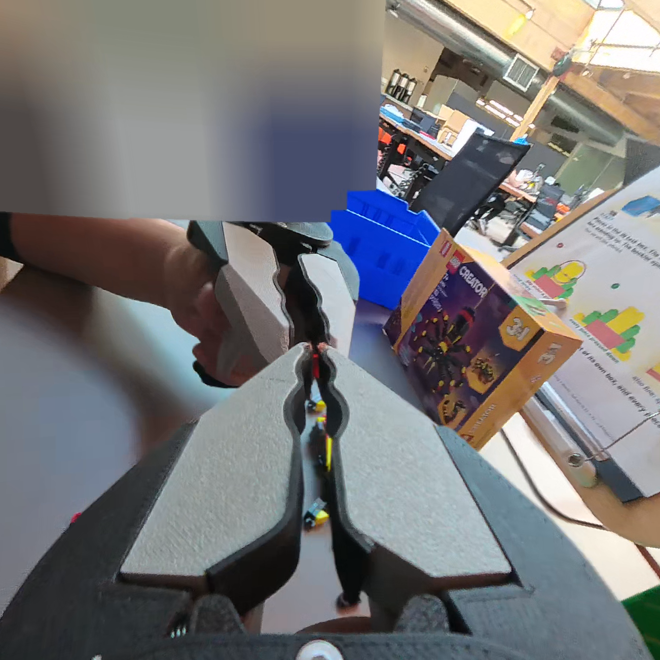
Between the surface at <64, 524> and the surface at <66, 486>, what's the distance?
Around 0.022 meters
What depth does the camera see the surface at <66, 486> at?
Around 0.204 meters
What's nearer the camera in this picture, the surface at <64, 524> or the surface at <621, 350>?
The surface at <64, 524>
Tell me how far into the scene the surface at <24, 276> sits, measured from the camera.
Around 0.329 meters
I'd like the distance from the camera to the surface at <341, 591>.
Around 0.219 meters
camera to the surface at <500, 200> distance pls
Around 5.112 meters
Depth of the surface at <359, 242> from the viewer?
Around 0.535 meters
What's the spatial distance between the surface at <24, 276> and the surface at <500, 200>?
Around 5.459 meters
